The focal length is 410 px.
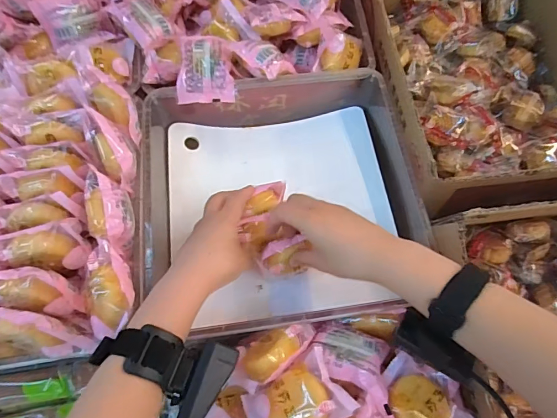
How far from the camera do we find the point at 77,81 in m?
0.436

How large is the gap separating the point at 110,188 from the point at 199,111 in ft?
0.708

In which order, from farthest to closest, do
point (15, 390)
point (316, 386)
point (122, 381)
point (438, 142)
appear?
1. point (438, 142)
2. point (15, 390)
3. point (316, 386)
4. point (122, 381)

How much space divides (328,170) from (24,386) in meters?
0.419

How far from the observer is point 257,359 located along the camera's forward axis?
37.2 cm

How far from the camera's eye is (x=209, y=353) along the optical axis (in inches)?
13.16

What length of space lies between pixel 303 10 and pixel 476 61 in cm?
26.7

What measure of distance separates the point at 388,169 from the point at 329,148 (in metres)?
0.087

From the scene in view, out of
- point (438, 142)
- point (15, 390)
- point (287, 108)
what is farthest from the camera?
point (287, 108)

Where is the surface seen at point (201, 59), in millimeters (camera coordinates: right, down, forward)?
(-91, -180, 495)

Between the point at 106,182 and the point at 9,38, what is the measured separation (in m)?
0.264

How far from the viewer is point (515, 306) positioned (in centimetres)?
30.6

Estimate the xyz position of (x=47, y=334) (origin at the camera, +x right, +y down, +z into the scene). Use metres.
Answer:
(-0.190, 0.104, 0.346)

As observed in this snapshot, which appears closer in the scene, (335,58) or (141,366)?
(141,366)

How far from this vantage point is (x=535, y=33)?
0.599m

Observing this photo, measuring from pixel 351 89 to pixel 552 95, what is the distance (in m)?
0.303

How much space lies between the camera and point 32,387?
0.440 metres

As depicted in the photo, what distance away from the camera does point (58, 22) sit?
54.6cm

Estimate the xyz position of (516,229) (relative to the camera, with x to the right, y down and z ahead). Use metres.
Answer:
(0.289, 0.024, 0.482)

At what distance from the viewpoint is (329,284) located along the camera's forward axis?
485 millimetres

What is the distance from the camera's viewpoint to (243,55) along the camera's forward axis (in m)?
0.479

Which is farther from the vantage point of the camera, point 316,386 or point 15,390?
point 15,390

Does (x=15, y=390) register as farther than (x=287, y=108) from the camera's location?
No
